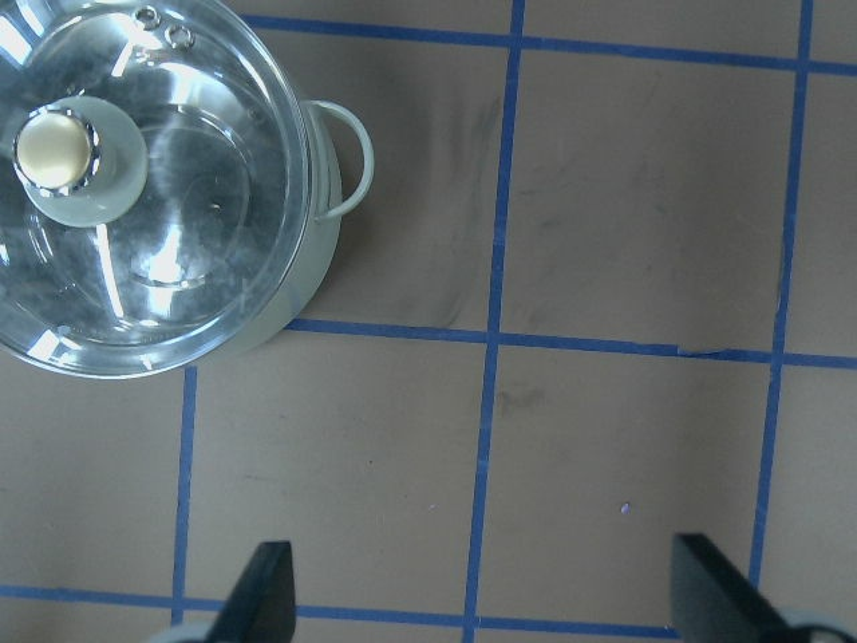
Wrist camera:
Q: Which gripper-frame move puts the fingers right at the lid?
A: 17.9 cm left, 12.6 cm up, 16.6 cm forward
